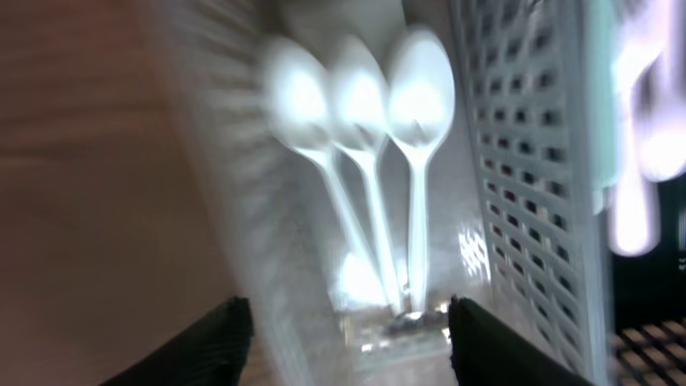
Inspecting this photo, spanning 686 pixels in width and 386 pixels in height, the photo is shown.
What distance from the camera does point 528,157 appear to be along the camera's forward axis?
0.14 meters

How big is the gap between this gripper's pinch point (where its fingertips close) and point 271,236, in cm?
7.1

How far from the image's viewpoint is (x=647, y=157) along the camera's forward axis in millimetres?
188

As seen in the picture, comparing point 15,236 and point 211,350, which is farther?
point 15,236

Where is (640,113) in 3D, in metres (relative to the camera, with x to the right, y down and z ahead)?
(0.155, -0.043, 0.181)

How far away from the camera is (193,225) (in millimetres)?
209

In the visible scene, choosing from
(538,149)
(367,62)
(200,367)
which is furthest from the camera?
(367,62)

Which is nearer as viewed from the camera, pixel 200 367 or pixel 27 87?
pixel 200 367

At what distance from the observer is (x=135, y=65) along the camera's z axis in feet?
0.61

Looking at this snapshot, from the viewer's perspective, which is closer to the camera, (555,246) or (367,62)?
(555,246)

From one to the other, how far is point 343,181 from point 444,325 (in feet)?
0.37

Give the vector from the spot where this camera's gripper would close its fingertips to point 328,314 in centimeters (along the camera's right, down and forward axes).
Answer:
(-1.0, 4.1, 12.1)

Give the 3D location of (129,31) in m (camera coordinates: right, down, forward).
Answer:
(-0.114, -0.085, 0.180)

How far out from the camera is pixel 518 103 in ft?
0.44

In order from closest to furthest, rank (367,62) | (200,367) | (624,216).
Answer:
(200,367) → (367,62) → (624,216)

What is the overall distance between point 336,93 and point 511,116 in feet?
0.26

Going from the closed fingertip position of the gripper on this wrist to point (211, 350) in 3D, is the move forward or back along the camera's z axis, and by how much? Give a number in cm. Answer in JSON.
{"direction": "back", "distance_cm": 2.2}

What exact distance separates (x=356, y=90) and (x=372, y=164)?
0.134 ft

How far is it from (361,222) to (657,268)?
0.592 ft

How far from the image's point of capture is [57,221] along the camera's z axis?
0.21 meters

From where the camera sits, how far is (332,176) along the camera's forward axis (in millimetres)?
191

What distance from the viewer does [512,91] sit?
0.443 ft

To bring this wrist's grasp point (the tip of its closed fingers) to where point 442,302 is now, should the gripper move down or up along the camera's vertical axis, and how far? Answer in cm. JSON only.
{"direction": "down", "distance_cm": 3.4}

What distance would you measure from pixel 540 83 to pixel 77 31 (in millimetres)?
221

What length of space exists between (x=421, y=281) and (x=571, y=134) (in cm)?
13.0

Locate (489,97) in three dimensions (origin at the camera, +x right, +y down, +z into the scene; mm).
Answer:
(65, -44, 157)

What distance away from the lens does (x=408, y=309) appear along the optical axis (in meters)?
0.22
